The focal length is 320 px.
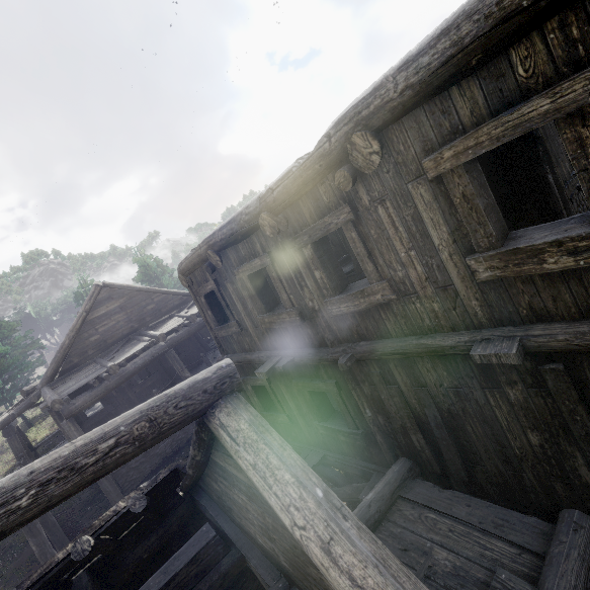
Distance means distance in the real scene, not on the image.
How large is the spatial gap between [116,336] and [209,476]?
42.3ft

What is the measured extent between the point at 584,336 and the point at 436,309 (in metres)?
1.37

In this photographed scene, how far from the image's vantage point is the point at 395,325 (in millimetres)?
4617

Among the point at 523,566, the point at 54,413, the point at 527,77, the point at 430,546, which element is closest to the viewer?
the point at 527,77

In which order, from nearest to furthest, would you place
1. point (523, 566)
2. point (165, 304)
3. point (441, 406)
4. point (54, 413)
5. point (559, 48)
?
point (559, 48), point (523, 566), point (441, 406), point (54, 413), point (165, 304)

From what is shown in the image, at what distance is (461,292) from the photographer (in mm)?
3737

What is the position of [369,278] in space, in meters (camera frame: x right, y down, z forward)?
(1.03, -0.22, 4.48)

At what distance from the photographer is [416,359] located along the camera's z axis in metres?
4.58

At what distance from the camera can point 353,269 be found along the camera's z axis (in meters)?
10.8

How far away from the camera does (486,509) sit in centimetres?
421

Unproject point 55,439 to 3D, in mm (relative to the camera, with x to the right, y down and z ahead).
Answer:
(-16885, 10177, 22364)

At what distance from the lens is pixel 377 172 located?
3.73 metres

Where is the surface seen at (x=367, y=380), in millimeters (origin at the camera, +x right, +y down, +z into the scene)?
(1227, 1436, 5502)

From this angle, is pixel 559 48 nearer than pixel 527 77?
Yes

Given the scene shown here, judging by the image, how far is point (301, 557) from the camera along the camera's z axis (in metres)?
3.32

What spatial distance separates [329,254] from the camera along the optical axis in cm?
517

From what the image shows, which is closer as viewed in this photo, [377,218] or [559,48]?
[559,48]

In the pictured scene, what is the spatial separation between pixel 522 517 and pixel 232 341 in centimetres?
654

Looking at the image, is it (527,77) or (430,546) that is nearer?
(527,77)

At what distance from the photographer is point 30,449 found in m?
19.2

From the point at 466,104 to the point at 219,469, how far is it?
17.1 feet

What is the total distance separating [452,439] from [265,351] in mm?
4125

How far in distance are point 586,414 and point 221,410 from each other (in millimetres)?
3781
